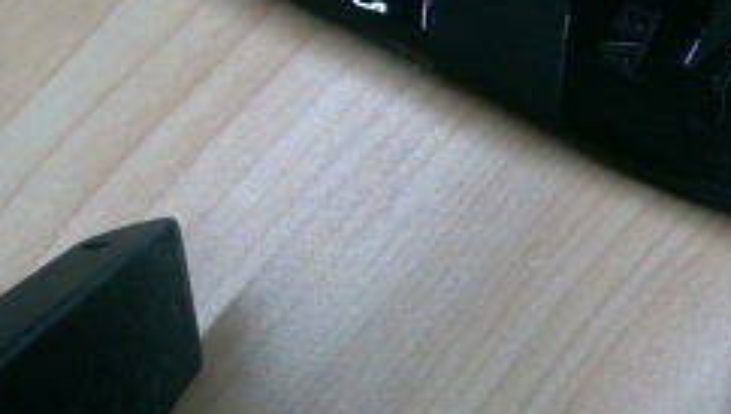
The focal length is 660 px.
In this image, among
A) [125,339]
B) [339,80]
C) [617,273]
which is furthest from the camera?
[339,80]

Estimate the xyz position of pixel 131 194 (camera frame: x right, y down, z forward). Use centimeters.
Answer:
(-3.7, -0.2, 11.4)

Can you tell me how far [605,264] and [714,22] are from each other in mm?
43

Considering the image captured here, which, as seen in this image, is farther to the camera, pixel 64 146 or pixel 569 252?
pixel 64 146

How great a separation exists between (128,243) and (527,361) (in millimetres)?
55

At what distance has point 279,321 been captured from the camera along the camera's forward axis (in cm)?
10.1

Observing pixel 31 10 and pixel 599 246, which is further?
pixel 31 10

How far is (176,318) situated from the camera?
8.4cm

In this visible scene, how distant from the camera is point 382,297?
0.100 meters

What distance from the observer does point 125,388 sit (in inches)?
2.90

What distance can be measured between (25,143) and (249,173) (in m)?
0.039

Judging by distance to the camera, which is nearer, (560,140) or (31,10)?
(560,140)

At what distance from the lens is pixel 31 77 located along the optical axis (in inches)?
5.03

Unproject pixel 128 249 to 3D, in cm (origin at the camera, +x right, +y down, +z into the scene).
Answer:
(-2.6, 0.5, 7.8)

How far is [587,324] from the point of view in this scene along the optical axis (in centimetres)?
9.3

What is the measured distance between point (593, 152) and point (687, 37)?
0.023 metres

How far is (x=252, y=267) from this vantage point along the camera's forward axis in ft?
0.346

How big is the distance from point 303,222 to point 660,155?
0.189 feet

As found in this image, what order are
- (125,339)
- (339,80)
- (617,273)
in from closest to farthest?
1. (125,339)
2. (617,273)
3. (339,80)

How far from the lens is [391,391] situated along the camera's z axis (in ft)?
0.307

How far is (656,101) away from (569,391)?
0.157ft

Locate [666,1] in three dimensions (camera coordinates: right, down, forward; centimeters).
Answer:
(4.9, -3.4, 10.3)

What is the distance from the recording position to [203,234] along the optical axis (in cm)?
10.9
